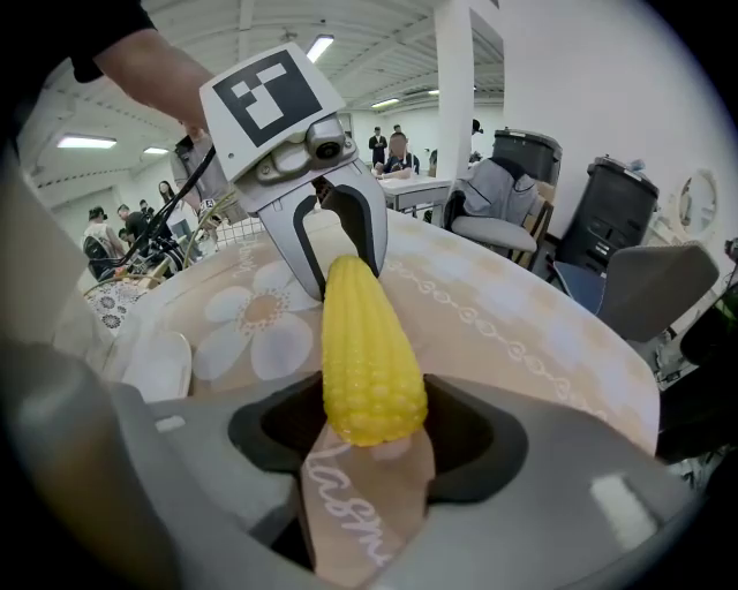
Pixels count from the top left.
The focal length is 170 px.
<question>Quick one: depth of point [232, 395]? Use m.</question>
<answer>That's 0.110 meters.</answer>
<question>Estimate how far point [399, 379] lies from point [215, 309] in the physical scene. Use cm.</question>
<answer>It's about 23.7 centimeters.</answer>
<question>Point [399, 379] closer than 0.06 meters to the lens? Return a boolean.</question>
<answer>False</answer>
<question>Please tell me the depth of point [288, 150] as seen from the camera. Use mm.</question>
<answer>I'd say 94 millimeters.</answer>
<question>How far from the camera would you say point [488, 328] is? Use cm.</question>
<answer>It's 13.6 centimeters away.</answer>
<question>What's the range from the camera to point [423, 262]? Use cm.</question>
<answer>21.1 centimeters from the camera.</answer>
